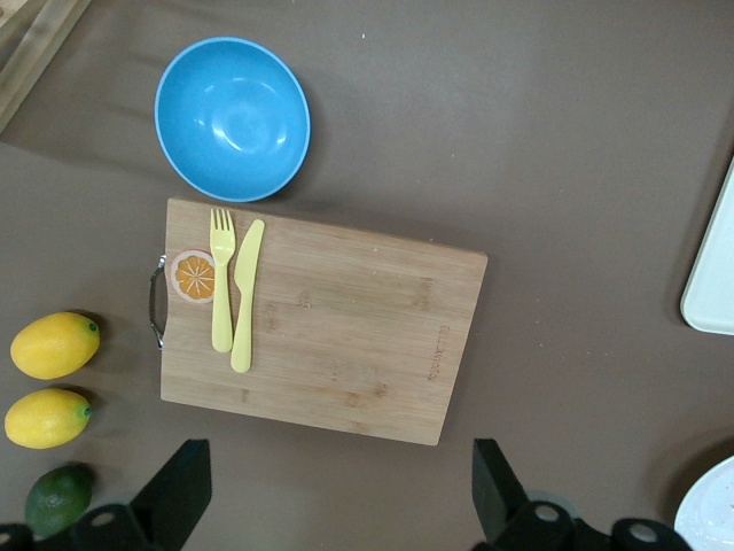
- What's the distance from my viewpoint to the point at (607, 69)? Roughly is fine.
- Around 41 cm
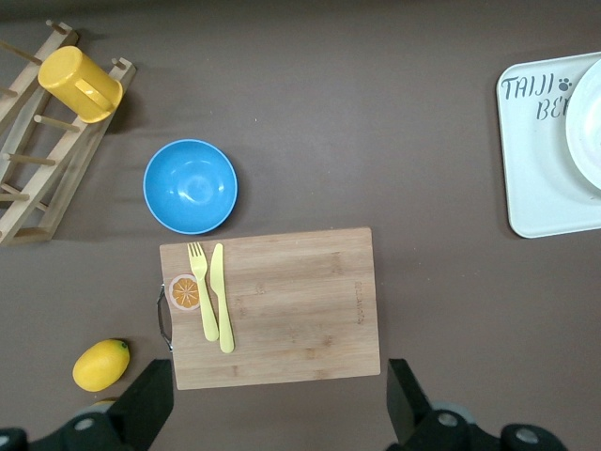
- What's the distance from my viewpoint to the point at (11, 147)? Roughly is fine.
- Around 54 cm
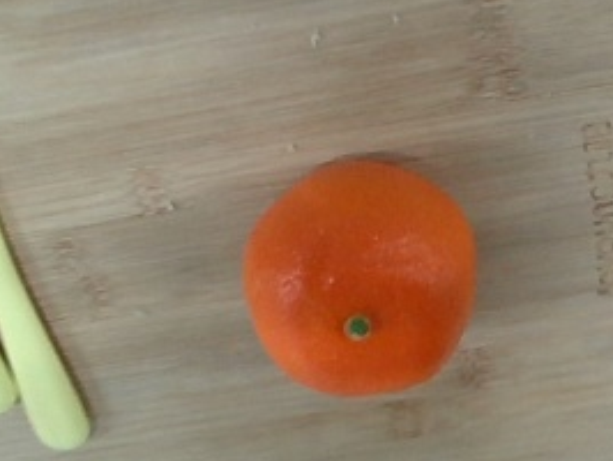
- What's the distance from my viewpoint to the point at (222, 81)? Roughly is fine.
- Around 29 cm
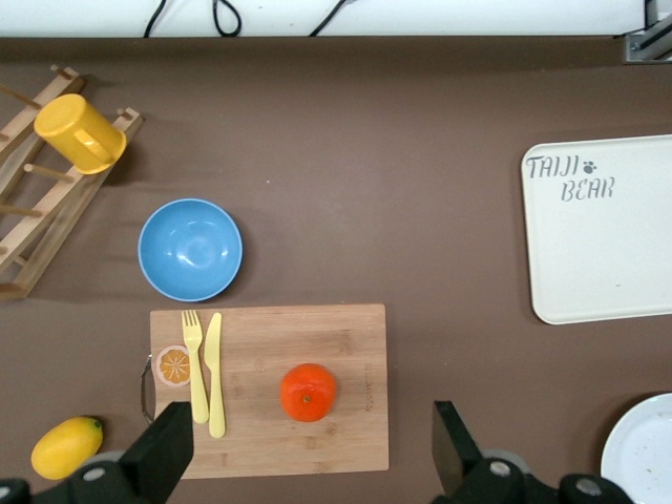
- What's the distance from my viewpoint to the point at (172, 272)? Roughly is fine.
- Around 55 cm
